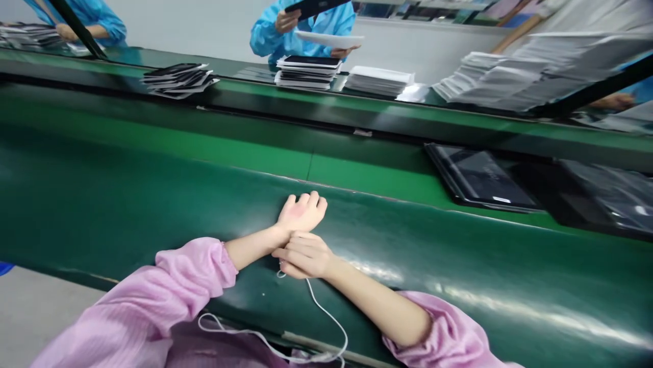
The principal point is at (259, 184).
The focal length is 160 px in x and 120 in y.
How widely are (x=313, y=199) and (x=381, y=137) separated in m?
0.45

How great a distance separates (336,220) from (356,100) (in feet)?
2.44

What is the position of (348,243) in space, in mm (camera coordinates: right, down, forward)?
(173, 153, 313)

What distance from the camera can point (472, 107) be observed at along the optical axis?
67.1 cm

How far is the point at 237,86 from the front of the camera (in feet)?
2.45

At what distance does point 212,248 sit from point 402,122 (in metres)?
0.98

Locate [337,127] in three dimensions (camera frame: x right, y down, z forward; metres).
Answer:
(0.267, -0.258, 0.551)

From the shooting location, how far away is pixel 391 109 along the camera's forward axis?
706 millimetres

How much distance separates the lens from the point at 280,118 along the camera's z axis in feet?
1.85

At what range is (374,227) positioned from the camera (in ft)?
1.09

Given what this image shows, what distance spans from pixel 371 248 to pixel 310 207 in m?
0.16

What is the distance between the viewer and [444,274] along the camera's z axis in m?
0.28

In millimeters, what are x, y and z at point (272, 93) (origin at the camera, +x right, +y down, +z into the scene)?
(56, -554, 740)

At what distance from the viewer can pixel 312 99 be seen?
72.8 centimetres

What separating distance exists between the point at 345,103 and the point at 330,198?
669mm

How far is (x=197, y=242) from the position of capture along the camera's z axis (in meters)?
0.26

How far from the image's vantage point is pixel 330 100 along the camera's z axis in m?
0.72
